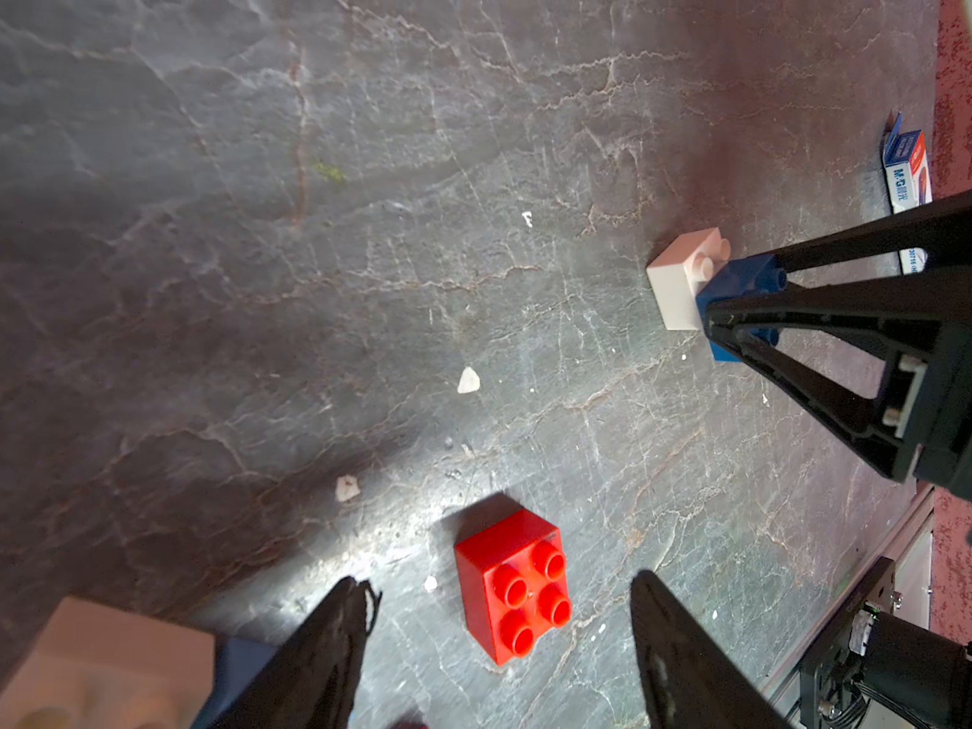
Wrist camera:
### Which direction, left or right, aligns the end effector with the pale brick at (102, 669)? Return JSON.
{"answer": "left"}

